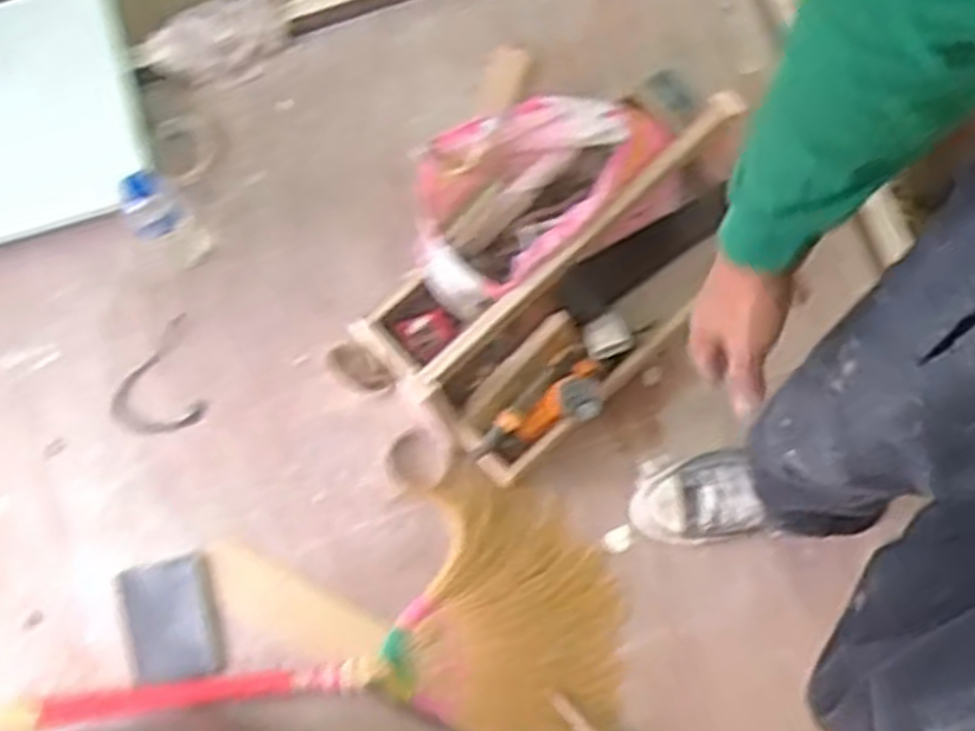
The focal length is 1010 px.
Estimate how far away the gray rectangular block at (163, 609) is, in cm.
125.8
